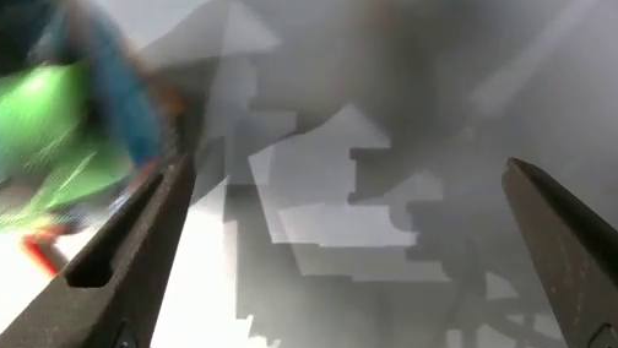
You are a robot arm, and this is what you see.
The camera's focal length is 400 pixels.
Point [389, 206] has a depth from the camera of 6.6 in.
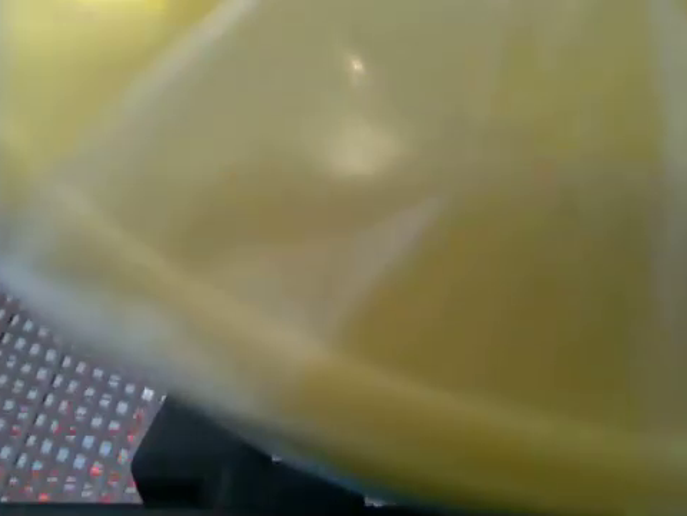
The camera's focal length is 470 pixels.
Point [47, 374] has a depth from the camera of 10.3 in.
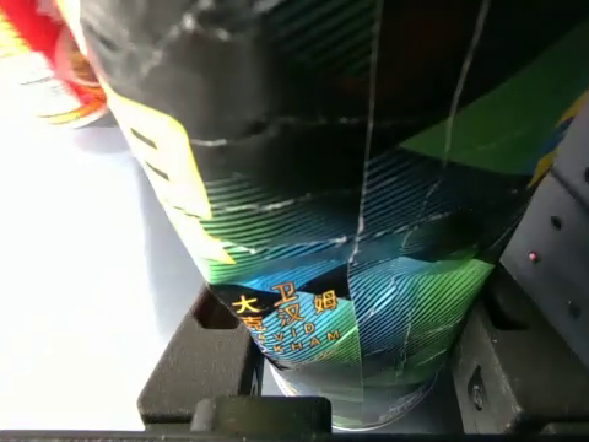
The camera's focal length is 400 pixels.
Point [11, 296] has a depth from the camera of 8.8 in.
